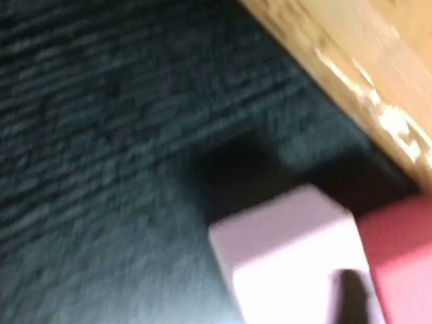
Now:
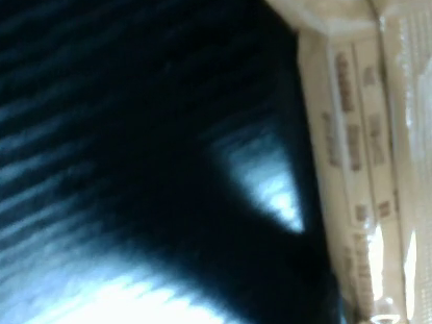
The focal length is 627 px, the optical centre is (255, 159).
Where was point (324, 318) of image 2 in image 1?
on the gripper
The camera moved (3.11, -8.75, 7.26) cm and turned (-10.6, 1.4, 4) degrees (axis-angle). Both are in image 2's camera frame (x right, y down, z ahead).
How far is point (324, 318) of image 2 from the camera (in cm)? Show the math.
In image 1: it moves with the camera, so can't triangulate
Depth by eye ≈ 9.2 cm
